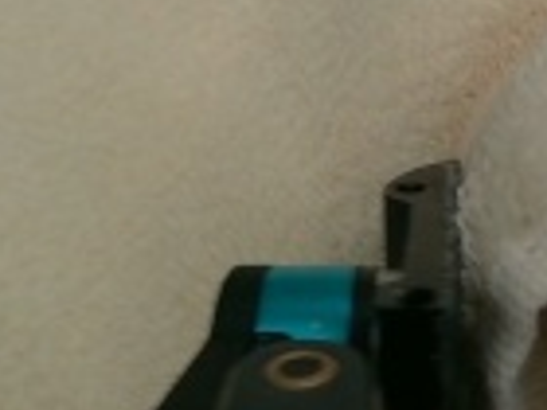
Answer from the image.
Do you think point column 498, row 365 or point column 142, row 68 is closer to the camera?
point column 498, row 365
Do you think point column 111, row 162 or point column 533, row 29 is closer to the camera?
point column 533, row 29
Do you think point column 474, row 181 or point column 87, row 181 is closer to the camera?
point column 474, row 181
Depth to point column 334, row 244, please. I need it in m. Just the number.
0.106
Estimate, in the real 3D scene, the distance from point column 533, row 29 to point column 87, row 181. I need it in m. Just the number.
0.064
